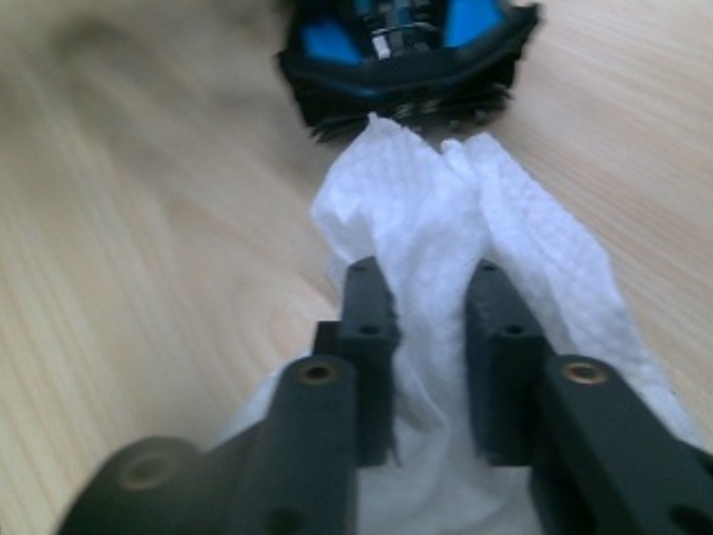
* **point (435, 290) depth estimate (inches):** 3.5
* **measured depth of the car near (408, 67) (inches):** 4.5
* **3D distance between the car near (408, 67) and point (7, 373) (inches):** 5.0
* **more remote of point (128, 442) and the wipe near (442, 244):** point (128, 442)
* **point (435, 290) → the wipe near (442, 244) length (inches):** 0.4
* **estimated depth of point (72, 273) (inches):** 5.5
